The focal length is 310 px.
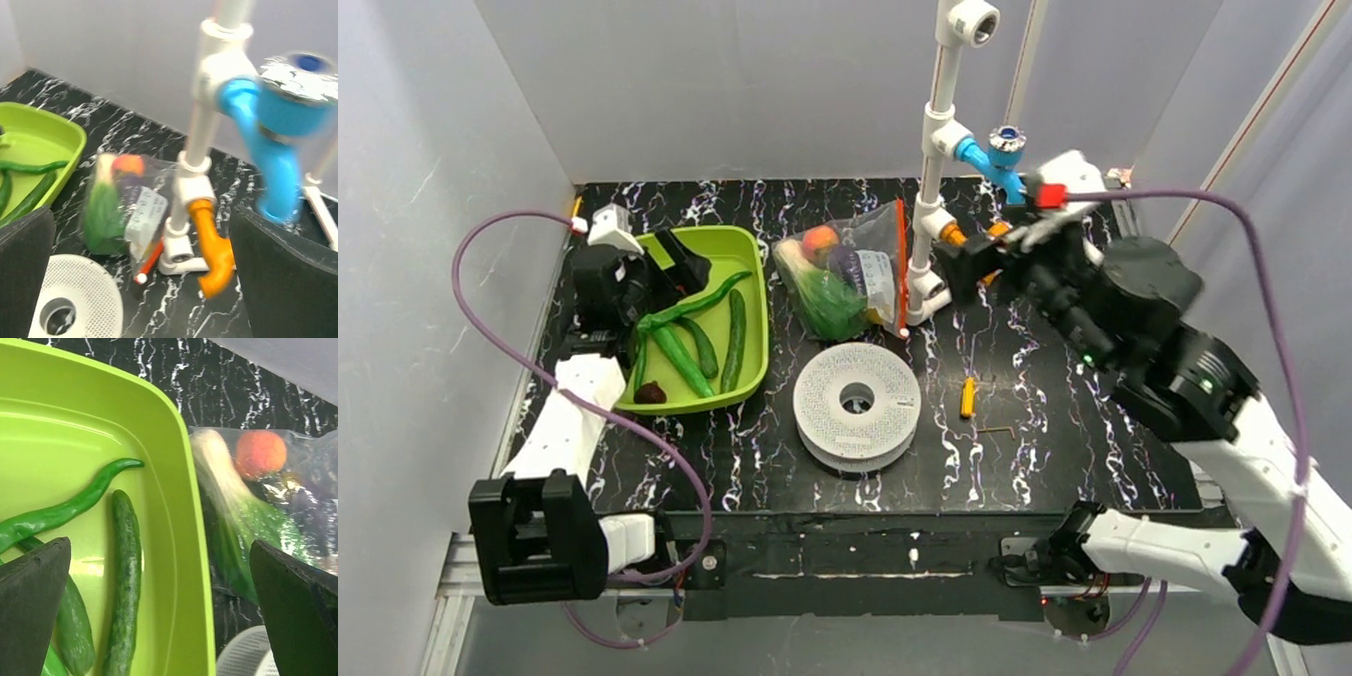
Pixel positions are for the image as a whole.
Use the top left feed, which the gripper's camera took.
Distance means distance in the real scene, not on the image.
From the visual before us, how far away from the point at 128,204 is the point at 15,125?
415mm

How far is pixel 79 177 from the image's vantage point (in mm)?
702

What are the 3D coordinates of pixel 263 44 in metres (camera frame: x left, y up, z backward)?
(-0.182, 0.242, -0.607)

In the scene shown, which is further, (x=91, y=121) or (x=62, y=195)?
(x=91, y=121)

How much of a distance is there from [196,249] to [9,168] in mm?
444

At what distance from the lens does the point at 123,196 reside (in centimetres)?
55.8

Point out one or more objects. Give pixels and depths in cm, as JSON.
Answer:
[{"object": "bag", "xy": [124, 200], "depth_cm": 55.1}, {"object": "orange fitting", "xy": [212, 243], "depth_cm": 30.5}]

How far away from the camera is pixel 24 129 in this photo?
752 mm

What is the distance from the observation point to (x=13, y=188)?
649mm

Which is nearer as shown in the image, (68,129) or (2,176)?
(2,176)

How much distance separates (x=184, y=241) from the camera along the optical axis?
17.98 inches

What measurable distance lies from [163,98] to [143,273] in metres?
0.461

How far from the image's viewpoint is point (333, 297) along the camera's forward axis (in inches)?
2.73

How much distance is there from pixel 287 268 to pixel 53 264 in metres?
0.487

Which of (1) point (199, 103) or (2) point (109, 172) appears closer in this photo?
(1) point (199, 103)

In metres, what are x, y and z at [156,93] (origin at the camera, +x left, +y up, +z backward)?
(0.036, 0.197, -0.796)

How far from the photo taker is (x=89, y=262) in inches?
20.08

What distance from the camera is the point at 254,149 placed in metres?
0.182
